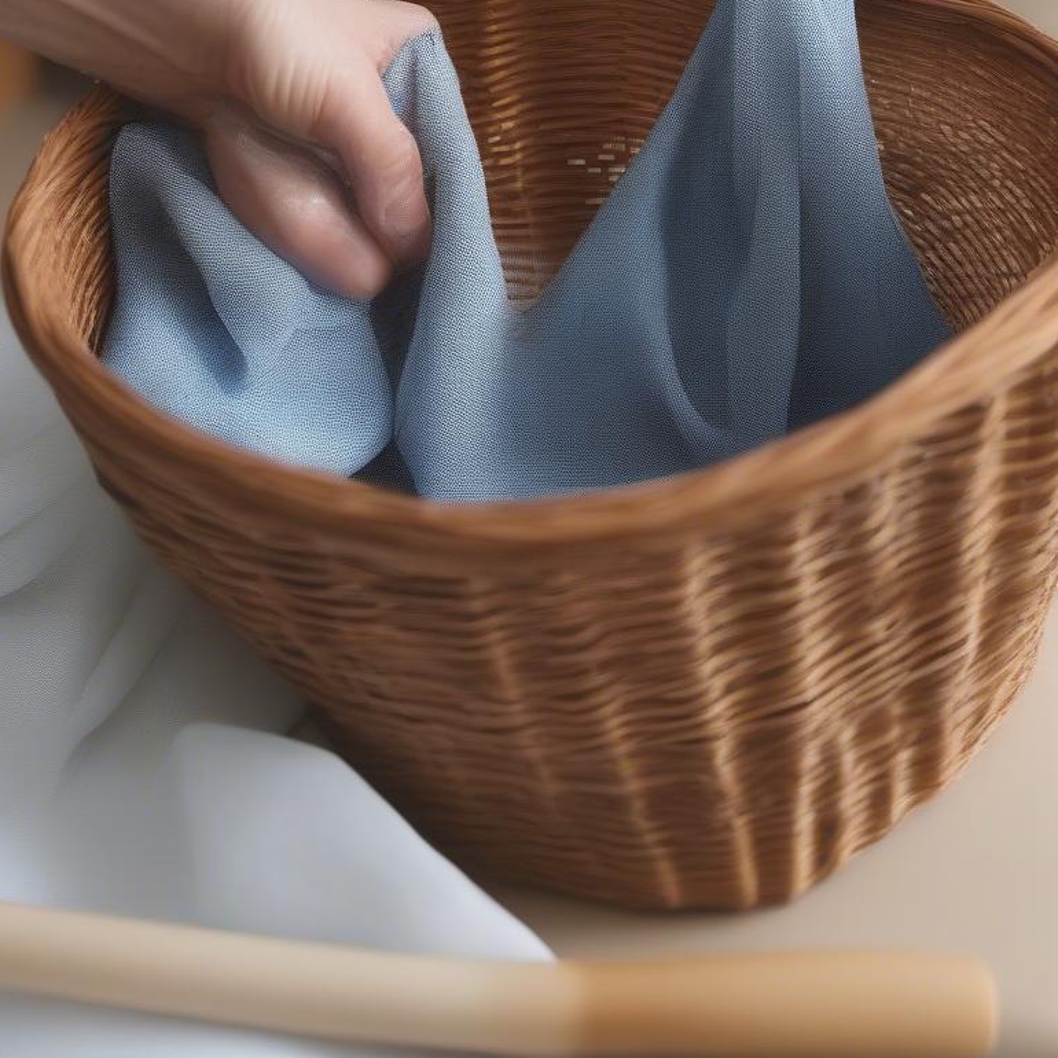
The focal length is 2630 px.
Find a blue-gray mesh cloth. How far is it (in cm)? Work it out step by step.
Position in the image: (625, 318)
Edge pixels: (118, 374), (885, 198)
Apparent size = √((885 - 118)² + (374 - 198)²) = 787 px
Physical size ≈ 21.0 cm
Depth = focal length × physical size / apparent size = 2630 × 21.0 / 787 = 70.2 cm
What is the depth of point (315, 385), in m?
0.699
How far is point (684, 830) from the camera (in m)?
0.629
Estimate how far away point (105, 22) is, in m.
0.672
